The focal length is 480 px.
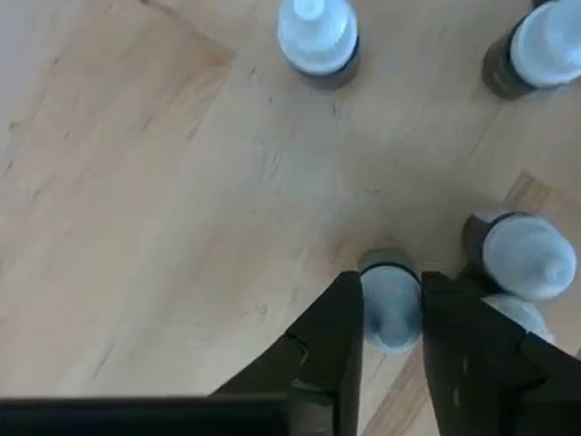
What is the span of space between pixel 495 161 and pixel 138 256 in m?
0.109

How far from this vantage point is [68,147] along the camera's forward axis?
150 mm

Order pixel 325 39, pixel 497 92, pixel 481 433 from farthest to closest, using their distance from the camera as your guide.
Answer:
pixel 497 92
pixel 325 39
pixel 481 433

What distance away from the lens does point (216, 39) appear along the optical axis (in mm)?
141

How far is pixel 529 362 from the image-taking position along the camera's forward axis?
0.205 feet

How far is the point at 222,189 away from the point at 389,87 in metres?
0.057

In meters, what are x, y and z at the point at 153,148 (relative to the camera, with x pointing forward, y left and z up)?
(0.147, 0.039, 0.020)

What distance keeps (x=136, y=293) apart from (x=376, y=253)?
73mm

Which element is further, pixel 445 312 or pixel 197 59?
pixel 197 59

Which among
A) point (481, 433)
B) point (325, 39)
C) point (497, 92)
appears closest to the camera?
point (481, 433)

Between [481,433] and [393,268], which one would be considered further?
[393,268]

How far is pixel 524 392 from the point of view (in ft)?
0.184

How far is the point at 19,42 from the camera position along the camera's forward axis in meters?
0.150

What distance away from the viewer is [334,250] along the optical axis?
5.58 inches

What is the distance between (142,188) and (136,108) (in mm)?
23

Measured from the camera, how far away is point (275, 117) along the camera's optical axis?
0.141 metres

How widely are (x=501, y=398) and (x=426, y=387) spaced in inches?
3.42

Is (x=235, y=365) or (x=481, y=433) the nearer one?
(x=481, y=433)

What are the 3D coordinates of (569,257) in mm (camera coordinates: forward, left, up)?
(95, -59, -8)

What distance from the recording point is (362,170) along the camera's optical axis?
13.8 cm

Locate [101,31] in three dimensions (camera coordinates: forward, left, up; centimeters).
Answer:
(14.6, 5.4, 5.4)

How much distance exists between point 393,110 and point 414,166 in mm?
17

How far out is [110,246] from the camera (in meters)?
0.151
